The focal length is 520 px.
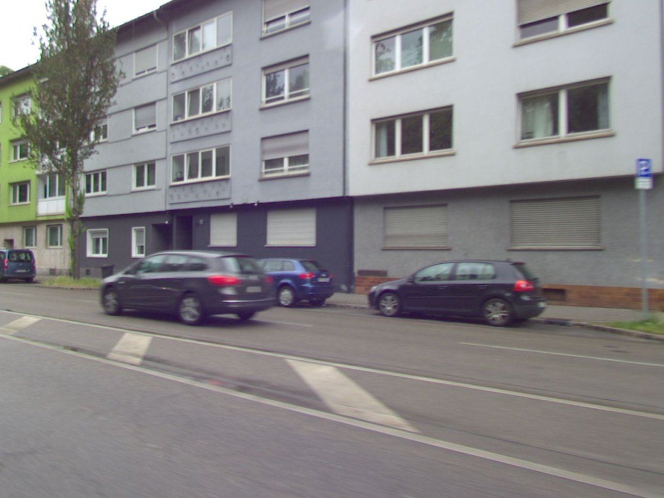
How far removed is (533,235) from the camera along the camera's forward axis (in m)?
16.3

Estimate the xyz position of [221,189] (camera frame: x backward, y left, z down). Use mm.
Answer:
(-22586, 4881, -2546)

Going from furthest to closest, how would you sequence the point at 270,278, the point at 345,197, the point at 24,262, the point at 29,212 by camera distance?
the point at 29,212 → the point at 24,262 → the point at 345,197 → the point at 270,278

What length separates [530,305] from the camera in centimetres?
1178

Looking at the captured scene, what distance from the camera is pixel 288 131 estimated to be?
20697mm

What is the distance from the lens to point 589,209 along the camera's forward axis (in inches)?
611

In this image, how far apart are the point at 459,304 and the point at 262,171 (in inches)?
456

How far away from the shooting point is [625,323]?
38.6ft

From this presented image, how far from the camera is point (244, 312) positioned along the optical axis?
9263mm

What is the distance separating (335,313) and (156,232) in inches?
629

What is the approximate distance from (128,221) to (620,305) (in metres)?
21.9

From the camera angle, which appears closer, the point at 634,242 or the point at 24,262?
the point at 634,242

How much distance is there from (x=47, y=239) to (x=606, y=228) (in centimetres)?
2991

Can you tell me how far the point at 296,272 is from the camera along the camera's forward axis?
9.81 m

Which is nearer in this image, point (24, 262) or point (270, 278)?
point (270, 278)

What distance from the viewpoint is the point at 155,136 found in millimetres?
25291

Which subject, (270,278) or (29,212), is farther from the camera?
(29,212)

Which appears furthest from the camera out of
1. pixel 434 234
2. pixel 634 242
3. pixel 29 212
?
pixel 29 212

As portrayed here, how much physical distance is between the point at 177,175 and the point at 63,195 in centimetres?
979

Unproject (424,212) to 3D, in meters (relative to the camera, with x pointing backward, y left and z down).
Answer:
(-18.13, -3.04, -1.20)

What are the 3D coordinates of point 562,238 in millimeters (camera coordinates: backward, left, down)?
(-15877, -6468, -296)

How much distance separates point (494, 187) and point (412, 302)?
5669 millimetres

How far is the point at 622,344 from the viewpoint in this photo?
906 centimetres
